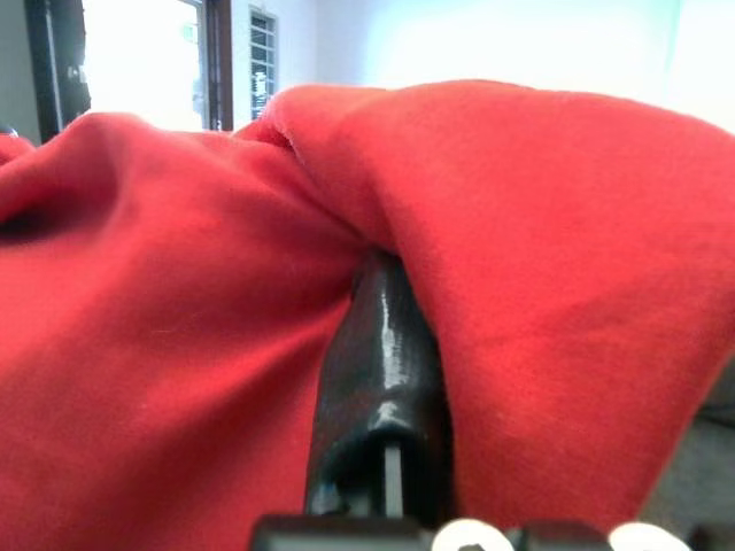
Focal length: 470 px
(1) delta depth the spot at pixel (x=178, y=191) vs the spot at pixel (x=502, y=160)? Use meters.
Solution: 0.027 meters
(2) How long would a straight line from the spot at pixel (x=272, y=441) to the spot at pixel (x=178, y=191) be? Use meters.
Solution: 0.049 meters
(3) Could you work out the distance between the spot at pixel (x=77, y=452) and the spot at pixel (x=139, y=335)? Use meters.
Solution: 0.019 meters
